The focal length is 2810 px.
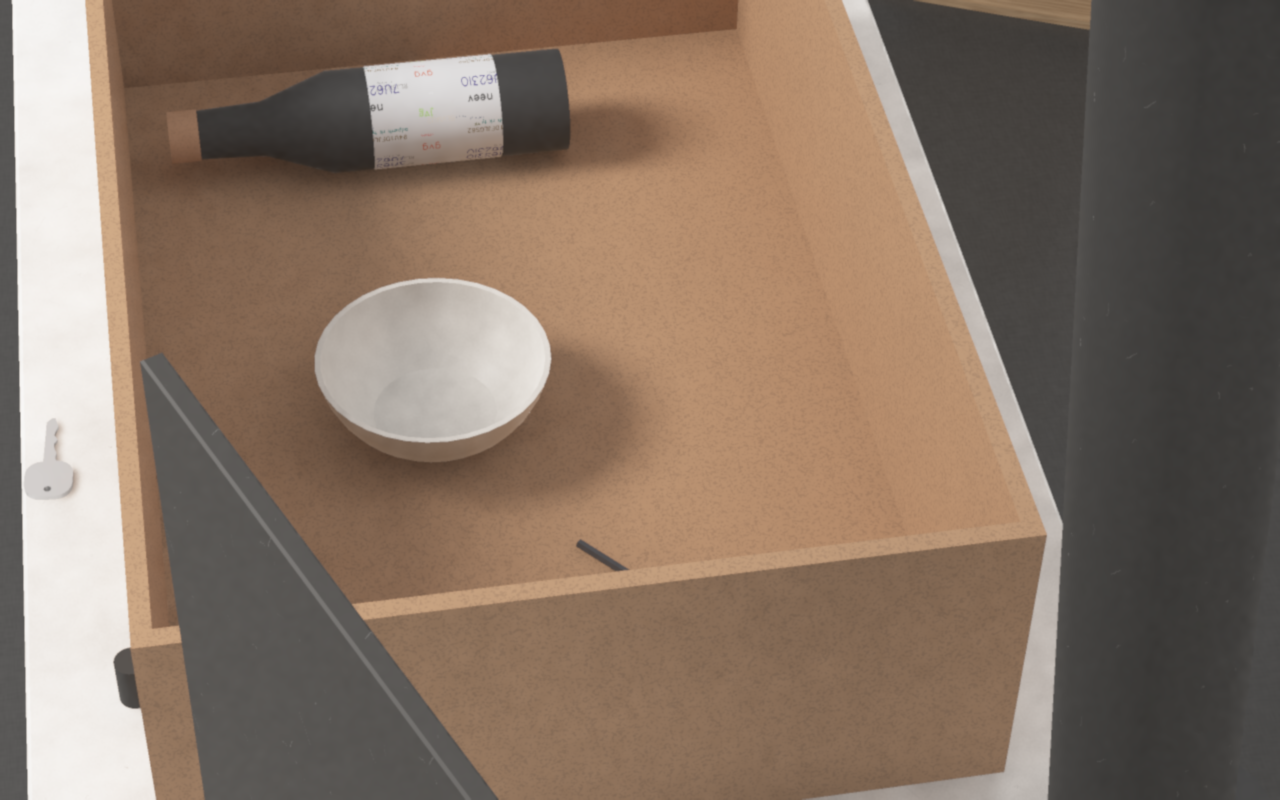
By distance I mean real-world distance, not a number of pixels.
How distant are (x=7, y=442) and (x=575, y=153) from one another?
45.34 inches

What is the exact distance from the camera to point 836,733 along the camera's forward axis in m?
1.310

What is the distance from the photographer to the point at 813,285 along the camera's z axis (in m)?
1.596

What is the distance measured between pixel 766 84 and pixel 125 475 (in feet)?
1.902

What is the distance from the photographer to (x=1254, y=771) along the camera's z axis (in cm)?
241.3

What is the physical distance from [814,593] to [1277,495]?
4.934 ft

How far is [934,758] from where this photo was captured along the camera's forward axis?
1338 mm

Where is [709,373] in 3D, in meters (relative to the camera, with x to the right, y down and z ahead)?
(0.038, -0.015, 1.543)

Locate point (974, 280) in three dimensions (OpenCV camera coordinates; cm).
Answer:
(33.9, -12.1, 285.0)

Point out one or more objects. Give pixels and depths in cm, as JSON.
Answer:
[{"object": "bowl", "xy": [433, 368], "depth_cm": 153.5}, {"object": "key", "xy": [49, 471], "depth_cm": 148.1}]

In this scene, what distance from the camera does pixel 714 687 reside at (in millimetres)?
1270

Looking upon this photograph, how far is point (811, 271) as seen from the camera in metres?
1.604

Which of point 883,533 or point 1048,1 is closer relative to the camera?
point 883,533

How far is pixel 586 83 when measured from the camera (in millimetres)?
1721

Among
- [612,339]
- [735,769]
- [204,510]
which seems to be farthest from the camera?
[612,339]

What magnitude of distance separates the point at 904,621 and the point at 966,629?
32mm

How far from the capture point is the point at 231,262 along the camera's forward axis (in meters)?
1.600

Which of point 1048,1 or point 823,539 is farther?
point 1048,1
